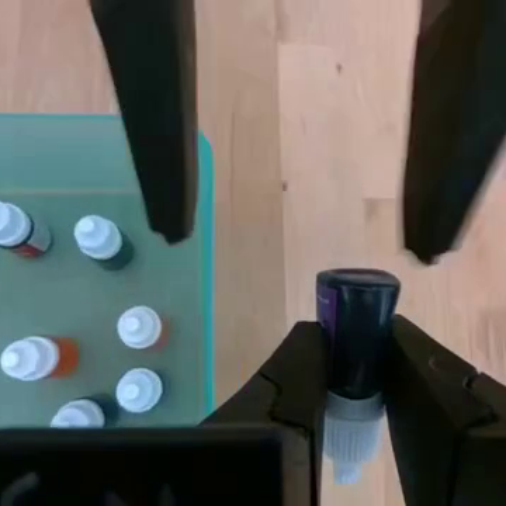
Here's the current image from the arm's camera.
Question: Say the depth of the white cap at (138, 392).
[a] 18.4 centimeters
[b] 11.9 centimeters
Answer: [a] 18.4 centimeters

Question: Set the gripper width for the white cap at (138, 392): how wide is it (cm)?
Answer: 1.9 centimeters.

